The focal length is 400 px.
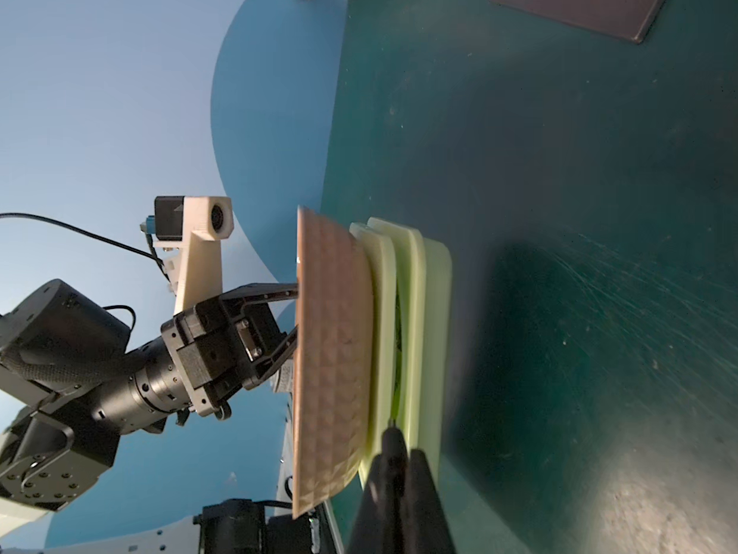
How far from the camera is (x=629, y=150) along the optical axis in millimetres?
167

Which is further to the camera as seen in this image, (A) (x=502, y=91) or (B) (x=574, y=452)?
(A) (x=502, y=91)

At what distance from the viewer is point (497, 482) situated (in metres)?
0.24

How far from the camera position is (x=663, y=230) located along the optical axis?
0.501 ft

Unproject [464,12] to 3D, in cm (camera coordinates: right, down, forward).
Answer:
(7.5, -19.2, 29.8)

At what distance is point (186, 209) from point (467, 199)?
19.6cm

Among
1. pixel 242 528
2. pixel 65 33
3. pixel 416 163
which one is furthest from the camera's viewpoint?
pixel 65 33

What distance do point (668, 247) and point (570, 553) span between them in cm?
13.6

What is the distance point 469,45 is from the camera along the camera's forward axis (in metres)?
0.29

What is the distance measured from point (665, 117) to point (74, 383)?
14.54 inches

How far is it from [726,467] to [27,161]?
84.6 cm

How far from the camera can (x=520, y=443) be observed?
220mm

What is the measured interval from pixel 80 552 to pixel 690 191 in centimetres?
60.4

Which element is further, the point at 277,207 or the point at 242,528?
the point at 277,207

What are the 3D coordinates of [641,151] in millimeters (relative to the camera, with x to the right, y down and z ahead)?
(116, -50, 162)

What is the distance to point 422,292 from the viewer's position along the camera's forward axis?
0.595 feet

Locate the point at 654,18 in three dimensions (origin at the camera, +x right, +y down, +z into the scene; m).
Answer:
(0.122, -0.103, 0.159)

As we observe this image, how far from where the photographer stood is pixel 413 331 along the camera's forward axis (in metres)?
0.18

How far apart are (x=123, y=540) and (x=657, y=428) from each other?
54.2 centimetres

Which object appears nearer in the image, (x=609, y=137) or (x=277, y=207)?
(x=609, y=137)

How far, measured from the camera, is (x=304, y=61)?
69.5 centimetres

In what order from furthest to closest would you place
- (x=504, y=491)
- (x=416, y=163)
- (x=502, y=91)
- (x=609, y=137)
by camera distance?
(x=416, y=163), (x=502, y=91), (x=504, y=491), (x=609, y=137)

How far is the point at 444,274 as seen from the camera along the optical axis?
0.19 metres
